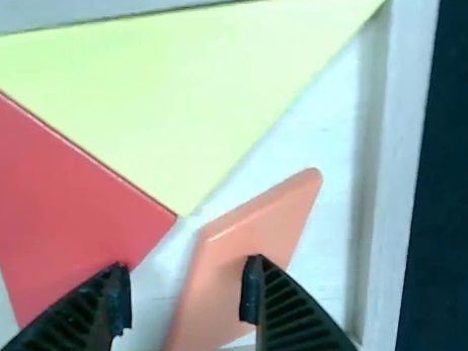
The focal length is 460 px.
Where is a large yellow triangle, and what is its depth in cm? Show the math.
Location: (166, 95)
Endpoints: (166, 13), (193, 208)
Apparent size = √((193 − 166)² + (208 − 13)²) = 197 px
Real size ≈ 5.0 cm
Depth = focal length × real size / apparent size = 460 × 5.0 / 197 = 11.7 cm
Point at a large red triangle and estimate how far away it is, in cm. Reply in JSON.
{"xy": [63, 217], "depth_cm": 12.7}
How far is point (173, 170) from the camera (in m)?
0.122
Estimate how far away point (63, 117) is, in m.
0.115
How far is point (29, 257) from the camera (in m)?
0.132
